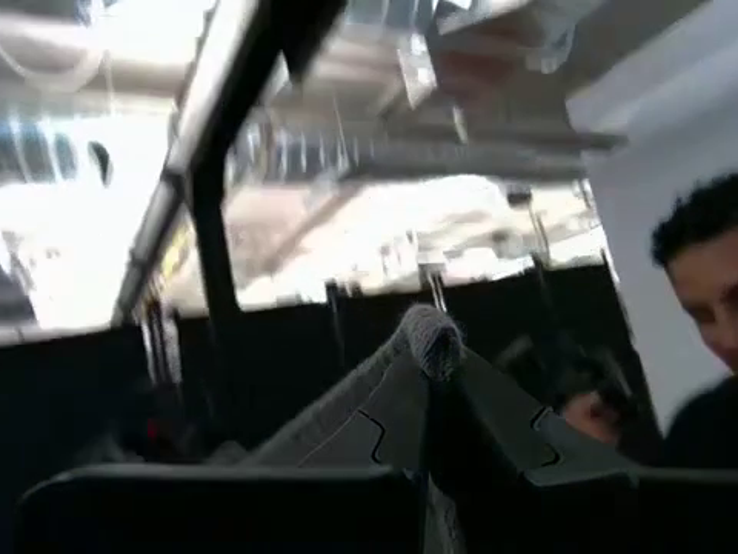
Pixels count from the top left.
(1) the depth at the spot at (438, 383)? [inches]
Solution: Approx. 3.4in
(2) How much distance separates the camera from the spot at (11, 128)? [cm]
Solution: Approx. 191.2cm
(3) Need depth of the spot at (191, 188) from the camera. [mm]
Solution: Approx. 731mm
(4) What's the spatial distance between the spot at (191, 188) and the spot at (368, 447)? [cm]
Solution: Approx. 73.0cm
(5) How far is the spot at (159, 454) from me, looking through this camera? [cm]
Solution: Approx. 48.1cm
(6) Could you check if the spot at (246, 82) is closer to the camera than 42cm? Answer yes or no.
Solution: No
